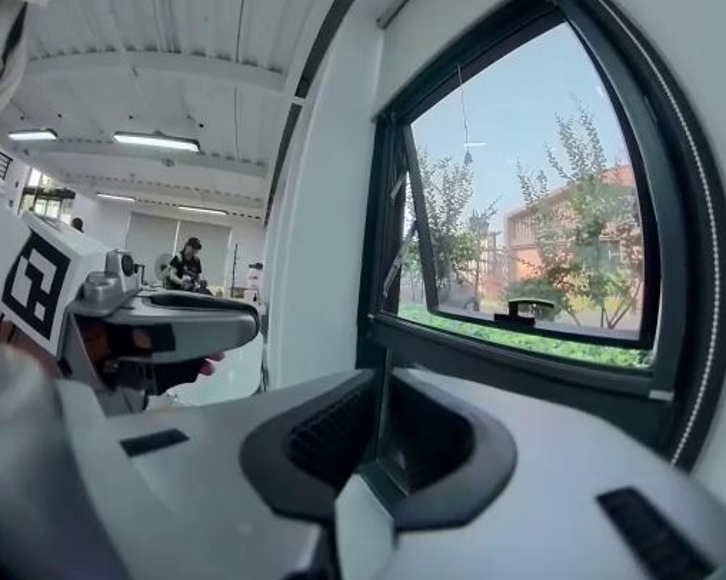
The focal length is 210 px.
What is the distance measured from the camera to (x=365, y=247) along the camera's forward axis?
696 mm

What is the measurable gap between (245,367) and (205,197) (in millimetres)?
3703

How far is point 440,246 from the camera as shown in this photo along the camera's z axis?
71.0 centimetres

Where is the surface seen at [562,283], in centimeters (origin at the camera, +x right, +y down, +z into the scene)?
(45.9, -0.1, 38.2)

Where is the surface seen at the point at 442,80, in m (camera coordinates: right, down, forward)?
(0.225, -0.615, 0.434)

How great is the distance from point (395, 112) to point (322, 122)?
0.903 ft

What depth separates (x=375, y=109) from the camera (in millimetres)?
629

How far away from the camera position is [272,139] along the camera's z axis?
85.51 inches

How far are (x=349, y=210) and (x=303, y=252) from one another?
0.202 metres

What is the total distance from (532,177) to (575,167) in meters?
0.107

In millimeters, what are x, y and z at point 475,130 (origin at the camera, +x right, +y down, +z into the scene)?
(326, -464, 477)

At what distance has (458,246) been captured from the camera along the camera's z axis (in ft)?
2.115

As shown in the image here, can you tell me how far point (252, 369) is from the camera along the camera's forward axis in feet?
4.736

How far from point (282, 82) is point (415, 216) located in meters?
1.767

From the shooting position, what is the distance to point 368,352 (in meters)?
0.727

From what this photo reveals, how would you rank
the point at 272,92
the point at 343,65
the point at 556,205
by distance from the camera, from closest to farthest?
1. the point at 556,205
2. the point at 343,65
3. the point at 272,92

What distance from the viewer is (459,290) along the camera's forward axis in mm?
675

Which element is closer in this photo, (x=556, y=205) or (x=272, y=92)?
(x=556, y=205)

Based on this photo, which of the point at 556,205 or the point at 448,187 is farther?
the point at 448,187

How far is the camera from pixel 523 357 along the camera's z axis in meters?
0.281

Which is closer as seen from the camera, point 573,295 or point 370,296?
point 573,295

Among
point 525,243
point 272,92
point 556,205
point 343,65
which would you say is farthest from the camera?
point 272,92

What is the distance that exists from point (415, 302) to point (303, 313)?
0.412 m
